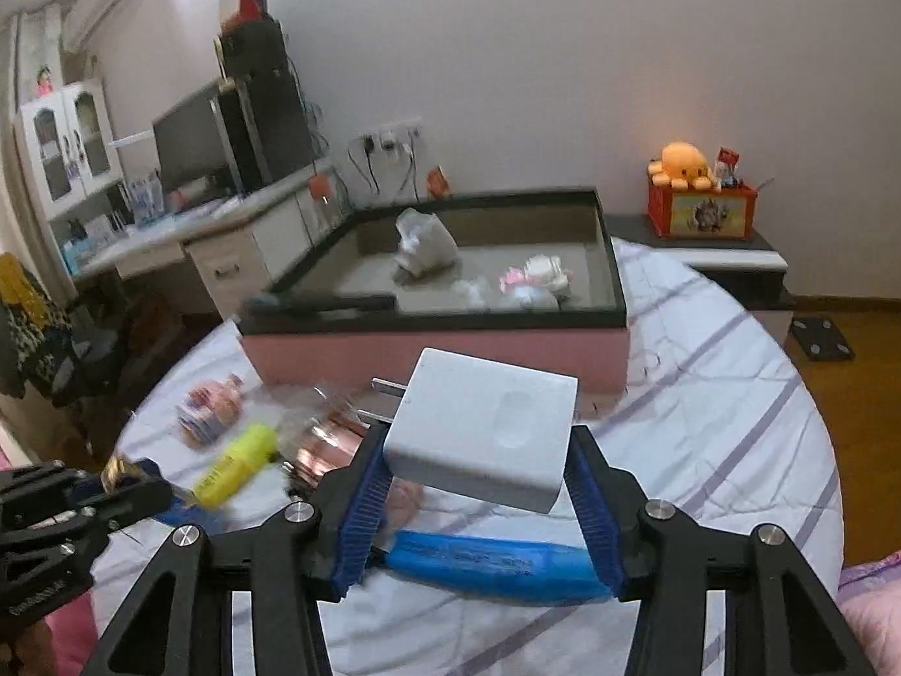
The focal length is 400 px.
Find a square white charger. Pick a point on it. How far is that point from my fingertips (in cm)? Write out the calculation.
Where the fingertips would meet: at (478, 445), depth ≈ 12.9 cm
Square white charger: at (482, 430), depth ≈ 10.3 cm
Ahead = object depth - fingertip depth = 10.3 - 12.9 = -2.6 cm
Right of the fingertips ≈ 0.1 cm
Down from the fingertips ≈ -1.2 cm
Total distance = √(ahead² + right² + down²) = √((-2.6)² + 0.1² + (-1.2)²) = 2.9 cm
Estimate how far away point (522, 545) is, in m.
0.151
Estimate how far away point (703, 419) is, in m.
0.197
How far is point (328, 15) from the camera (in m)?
0.972
